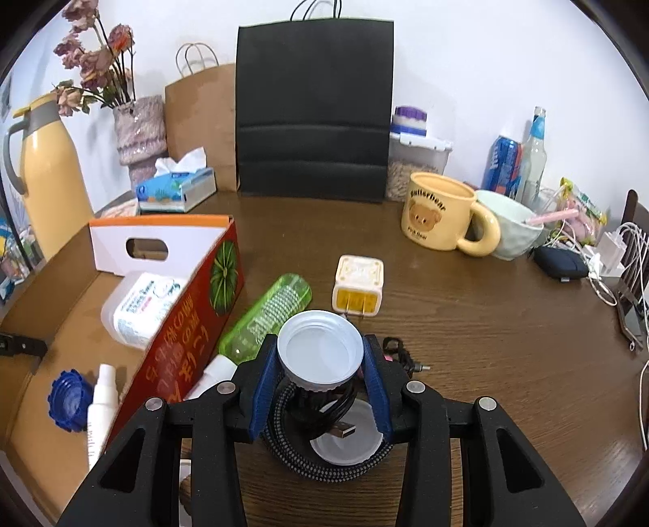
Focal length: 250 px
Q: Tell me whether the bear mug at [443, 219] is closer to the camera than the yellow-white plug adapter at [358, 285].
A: no
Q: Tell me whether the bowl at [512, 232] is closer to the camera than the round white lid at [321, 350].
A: no
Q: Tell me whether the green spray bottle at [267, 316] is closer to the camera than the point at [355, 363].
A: no
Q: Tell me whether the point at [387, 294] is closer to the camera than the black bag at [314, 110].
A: yes
